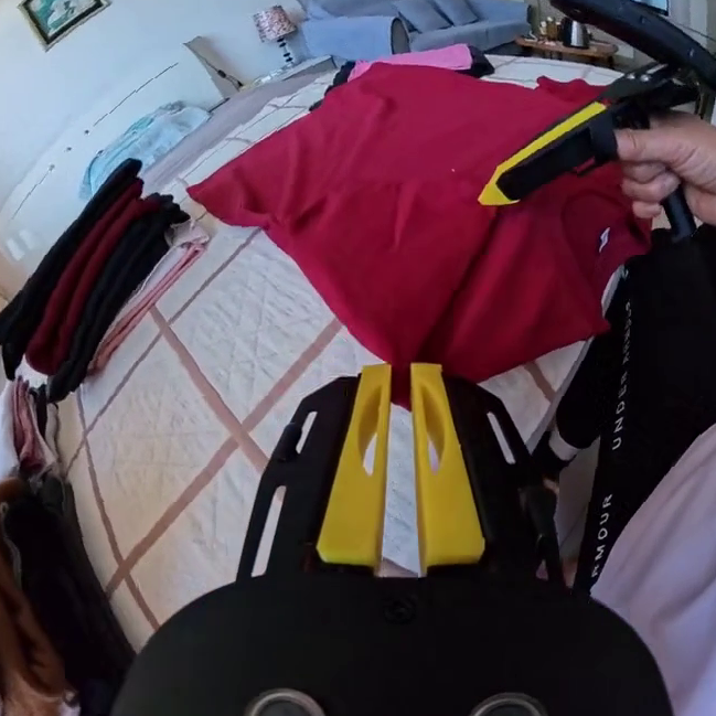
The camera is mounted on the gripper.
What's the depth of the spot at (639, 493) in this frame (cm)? About 17.5 cm.
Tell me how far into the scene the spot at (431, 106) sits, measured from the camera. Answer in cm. The camera is 40.0 cm from the spot at (431, 106).
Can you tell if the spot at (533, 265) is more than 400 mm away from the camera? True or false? False.
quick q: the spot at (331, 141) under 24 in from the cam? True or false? True.
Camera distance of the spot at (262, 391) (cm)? Depth: 23.9 cm.
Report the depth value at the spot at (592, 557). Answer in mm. Depth: 187 mm.
